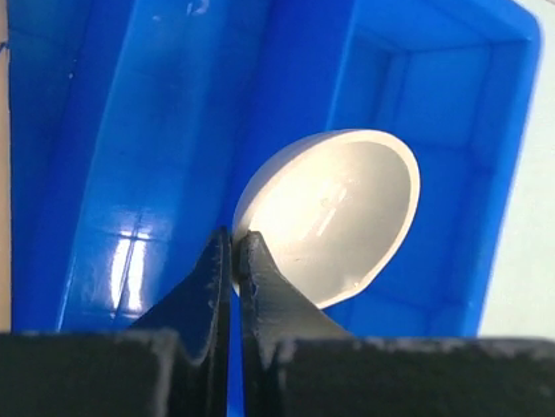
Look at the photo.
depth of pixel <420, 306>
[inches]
Around 9.8 in.
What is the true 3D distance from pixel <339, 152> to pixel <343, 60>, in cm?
Around 6.5 cm.
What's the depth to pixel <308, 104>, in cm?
Around 20.8 cm.
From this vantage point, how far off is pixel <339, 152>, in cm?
Around 14.8 cm.
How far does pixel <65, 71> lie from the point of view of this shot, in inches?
Around 7.5 in.
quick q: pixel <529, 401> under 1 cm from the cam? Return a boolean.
False
